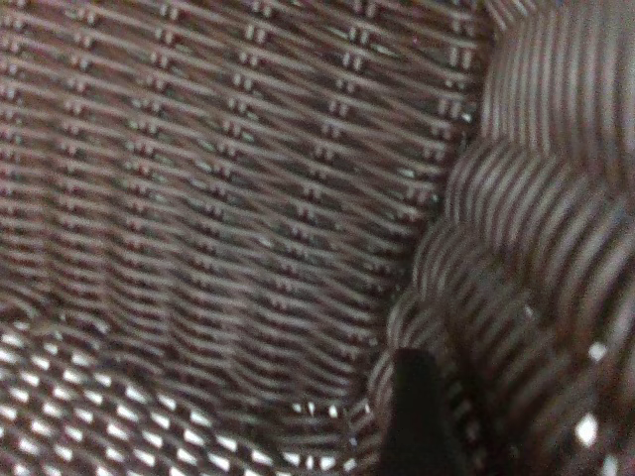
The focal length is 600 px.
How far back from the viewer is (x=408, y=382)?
0.353ft

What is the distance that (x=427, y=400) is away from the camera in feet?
0.334
